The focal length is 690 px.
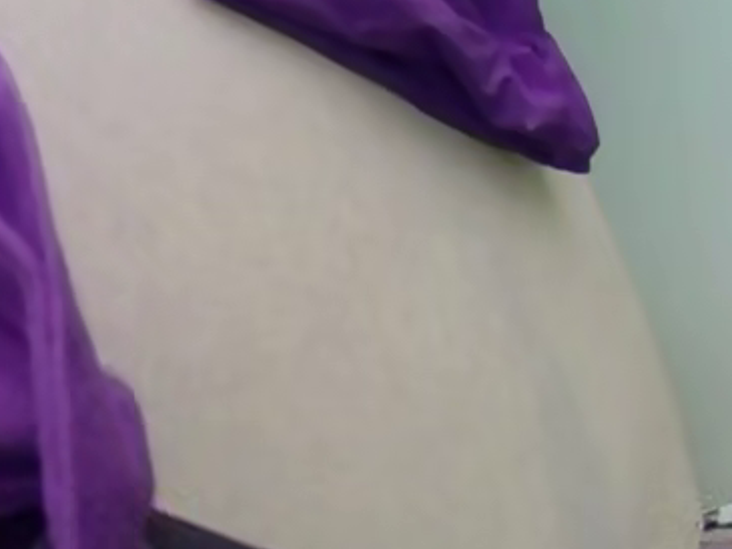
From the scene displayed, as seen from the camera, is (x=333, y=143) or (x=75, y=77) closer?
(x=75, y=77)

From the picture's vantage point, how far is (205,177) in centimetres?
29.7

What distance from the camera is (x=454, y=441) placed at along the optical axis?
367mm

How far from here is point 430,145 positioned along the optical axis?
44.4 cm

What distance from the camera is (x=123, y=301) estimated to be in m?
0.246

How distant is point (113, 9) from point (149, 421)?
193 millimetres

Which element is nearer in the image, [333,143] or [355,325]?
[355,325]

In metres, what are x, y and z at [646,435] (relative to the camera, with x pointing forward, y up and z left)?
(0.587, -0.132, -0.268)

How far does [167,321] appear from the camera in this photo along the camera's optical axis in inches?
10.14

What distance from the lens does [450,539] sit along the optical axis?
34.4cm

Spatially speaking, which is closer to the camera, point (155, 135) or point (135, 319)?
point (135, 319)

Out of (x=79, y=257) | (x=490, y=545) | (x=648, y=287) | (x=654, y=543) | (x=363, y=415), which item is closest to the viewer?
(x=79, y=257)

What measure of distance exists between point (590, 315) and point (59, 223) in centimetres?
43.7

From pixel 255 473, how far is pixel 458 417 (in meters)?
0.145

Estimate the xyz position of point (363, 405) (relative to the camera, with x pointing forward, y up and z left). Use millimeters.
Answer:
(323, -60, 0)

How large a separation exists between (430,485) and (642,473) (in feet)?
1.031

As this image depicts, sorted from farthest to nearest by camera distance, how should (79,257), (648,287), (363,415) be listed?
(648,287), (363,415), (79,257)

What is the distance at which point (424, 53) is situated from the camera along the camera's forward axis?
1.325 feet

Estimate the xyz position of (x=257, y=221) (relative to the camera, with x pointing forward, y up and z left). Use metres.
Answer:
(0.311, 0.024, 0.049)

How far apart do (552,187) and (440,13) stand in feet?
0.708

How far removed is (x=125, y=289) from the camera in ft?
0.816

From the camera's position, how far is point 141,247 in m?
0.261

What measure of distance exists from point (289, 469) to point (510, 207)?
28.9 cm
